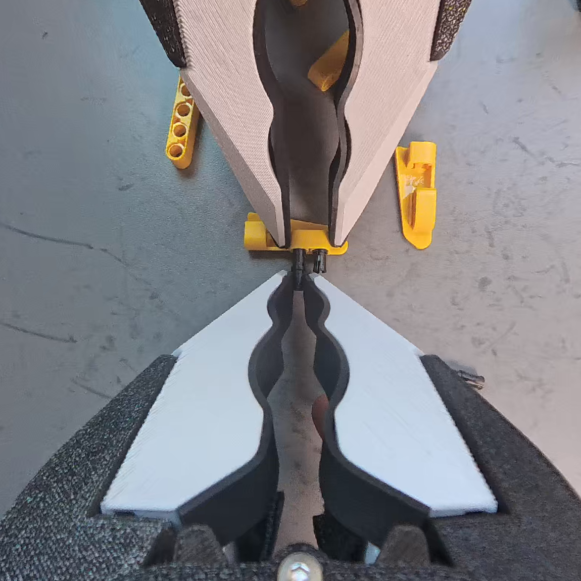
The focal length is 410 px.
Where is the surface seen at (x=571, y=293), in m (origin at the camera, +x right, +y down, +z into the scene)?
(0.106, 0.002, 0.149)

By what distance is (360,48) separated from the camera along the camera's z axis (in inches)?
4.18

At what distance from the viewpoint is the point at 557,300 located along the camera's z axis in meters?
0.149

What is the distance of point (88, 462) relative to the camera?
0.229 ft

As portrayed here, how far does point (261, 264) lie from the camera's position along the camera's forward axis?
15.9 centimetres

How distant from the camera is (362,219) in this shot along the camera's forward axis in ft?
0.520

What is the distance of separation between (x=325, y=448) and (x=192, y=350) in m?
0.040

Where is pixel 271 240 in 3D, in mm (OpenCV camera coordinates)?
(-7, -18, 156)

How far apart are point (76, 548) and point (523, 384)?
148 millimetres

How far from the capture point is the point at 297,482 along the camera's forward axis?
0.148m

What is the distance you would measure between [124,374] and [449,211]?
0.140 meters

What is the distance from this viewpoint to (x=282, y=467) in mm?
149

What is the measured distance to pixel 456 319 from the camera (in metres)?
0.151

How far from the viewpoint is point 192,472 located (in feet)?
0.221

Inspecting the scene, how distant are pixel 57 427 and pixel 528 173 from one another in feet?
0.673

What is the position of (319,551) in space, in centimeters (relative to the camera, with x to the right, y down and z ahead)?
(1.0, 9.0, 13.4)
